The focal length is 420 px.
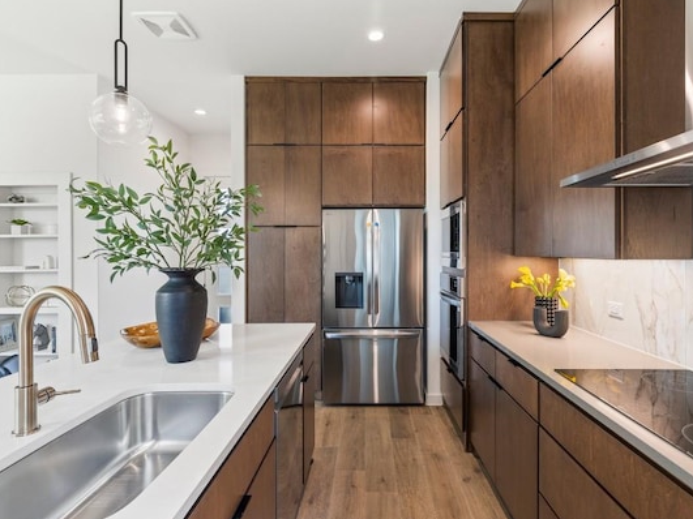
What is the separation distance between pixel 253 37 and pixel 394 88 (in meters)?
1.31

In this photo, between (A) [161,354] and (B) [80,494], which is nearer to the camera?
(B) [80,494]

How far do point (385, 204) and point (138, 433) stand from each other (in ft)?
9.24

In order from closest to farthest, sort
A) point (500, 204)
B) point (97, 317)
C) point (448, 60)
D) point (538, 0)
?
point (538, 0) → point (500, 204) → point (448, 60) → point (97, 317)

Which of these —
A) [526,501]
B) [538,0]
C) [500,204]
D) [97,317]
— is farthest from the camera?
[97,317]

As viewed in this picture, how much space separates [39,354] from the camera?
4.10 meters

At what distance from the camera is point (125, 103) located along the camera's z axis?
7.06ft

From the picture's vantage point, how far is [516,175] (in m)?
2.68

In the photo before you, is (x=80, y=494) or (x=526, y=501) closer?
(x=80, y=494)

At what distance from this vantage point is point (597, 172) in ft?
4.50

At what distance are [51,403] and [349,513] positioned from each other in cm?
162

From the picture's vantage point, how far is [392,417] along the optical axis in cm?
350

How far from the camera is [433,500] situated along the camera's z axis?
2320mm

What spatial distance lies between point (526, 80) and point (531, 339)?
1.54 m

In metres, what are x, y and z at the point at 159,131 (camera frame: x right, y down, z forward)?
(-2.22, -1.54, 5.11)

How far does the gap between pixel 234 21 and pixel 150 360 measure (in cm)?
242

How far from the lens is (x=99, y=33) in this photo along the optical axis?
10.4ft

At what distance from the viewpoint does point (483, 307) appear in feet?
8.94

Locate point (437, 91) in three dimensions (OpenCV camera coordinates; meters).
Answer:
(0.84, -1.53, 3.77)

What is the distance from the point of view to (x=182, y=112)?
502cm

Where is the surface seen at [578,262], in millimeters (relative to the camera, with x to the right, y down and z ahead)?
(1411, 19, 2476)

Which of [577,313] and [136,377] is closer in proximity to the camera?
[136,377]

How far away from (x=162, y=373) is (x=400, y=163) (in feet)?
9.33
